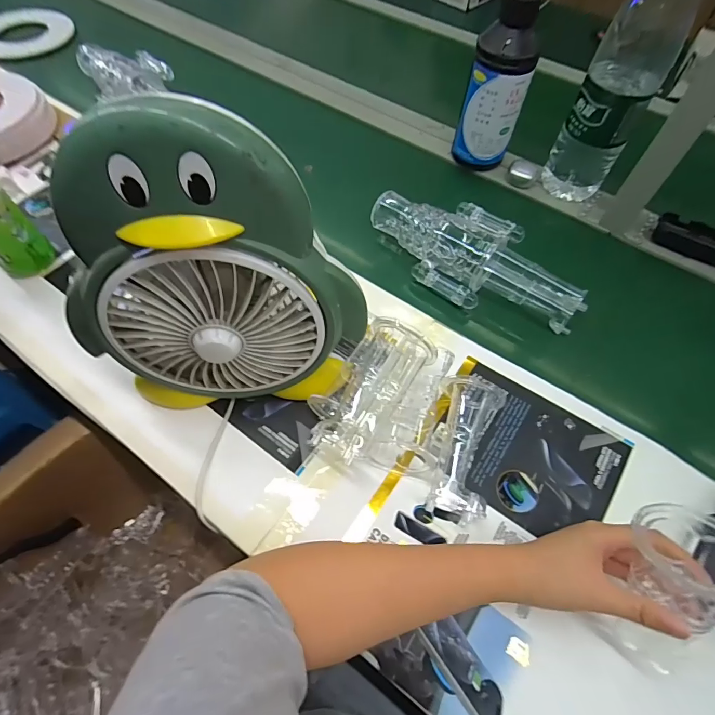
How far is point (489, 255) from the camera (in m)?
0.524
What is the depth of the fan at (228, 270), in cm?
35.1
